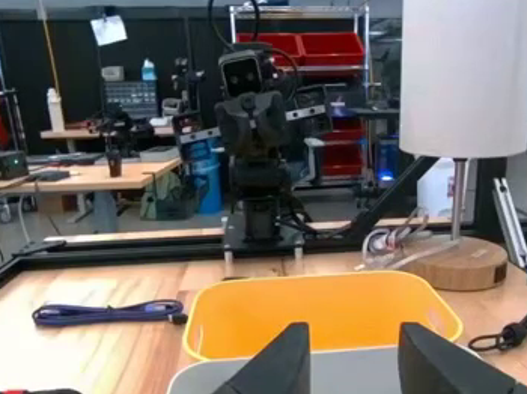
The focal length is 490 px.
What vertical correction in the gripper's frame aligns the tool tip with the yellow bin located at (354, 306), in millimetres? The gripper should go 142 millimetres down.
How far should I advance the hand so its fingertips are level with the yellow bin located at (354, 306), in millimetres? 326 millimetres from the fingertips.
